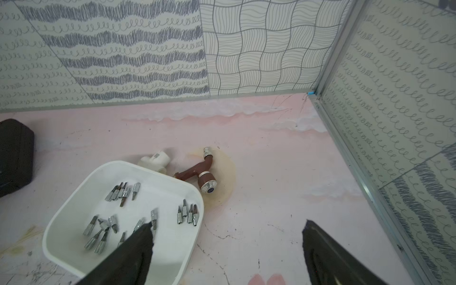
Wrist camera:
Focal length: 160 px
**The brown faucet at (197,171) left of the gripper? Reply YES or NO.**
YES.

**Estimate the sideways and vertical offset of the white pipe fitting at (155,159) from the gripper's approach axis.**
Go 16.5 cm left and 11.5 cm down.

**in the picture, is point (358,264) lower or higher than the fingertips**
Point (358,264) is lower in the picture.

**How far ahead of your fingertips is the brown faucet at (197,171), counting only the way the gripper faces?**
Roughly 22.9 cm ahead of the tips.

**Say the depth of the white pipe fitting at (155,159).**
Estimated at 36.6 cm.

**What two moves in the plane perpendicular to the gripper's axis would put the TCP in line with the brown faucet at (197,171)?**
Move 6.7 cm left and 13.5 cm down.

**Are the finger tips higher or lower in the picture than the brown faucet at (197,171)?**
The finger tips are lower in the picture.

